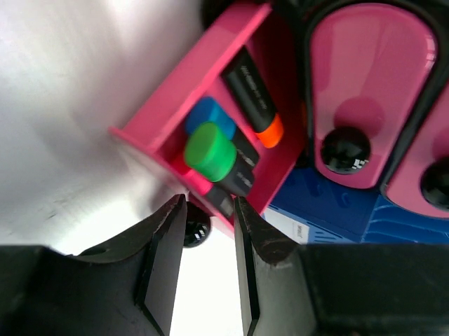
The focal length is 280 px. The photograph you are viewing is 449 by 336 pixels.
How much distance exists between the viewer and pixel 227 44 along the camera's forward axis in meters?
0.129

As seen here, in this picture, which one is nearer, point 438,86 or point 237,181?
point 438,86

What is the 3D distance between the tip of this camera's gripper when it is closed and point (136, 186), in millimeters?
49

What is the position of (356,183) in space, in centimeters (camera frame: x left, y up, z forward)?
(-11.6, -1.0, 23.1)

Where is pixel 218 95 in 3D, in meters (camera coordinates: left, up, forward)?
(0.000, 0.048, 0.176)

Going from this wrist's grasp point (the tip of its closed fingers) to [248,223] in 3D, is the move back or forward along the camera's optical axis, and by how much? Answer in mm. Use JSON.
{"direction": "back", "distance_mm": 49}

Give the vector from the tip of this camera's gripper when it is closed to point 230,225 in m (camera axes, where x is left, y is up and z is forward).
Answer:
(-0.013, -0.020, 0.036)

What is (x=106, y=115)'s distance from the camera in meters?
0.132

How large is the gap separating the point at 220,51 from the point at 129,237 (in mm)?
93

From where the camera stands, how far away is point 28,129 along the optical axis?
10.5 centimetres

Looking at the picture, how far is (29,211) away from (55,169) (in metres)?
0.020

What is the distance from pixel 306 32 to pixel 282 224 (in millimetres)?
211

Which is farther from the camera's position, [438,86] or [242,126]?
[242,126]

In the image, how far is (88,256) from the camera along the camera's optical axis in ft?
0.220

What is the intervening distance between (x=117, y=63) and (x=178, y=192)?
0.286ft

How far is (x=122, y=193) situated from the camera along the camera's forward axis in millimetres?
159

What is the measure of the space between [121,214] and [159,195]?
3.1 centimetres

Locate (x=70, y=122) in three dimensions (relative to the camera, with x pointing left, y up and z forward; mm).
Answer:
(64, 21, 119)

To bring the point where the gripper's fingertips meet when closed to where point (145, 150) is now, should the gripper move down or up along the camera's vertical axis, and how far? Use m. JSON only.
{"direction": "up", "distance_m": 0.025}

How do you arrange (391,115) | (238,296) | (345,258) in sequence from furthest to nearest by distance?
(238,296) > (391,115) > (345,258)

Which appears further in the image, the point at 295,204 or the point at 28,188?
the point at 295,204

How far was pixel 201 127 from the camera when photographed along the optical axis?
15.0 centimetres

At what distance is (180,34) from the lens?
0.154 metres

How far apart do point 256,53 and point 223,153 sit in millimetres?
79

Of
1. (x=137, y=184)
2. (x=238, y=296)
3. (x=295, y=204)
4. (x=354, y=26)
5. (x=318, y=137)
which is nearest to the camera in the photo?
(x=354, y=26)

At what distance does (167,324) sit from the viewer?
98 mm

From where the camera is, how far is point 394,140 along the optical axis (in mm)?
158
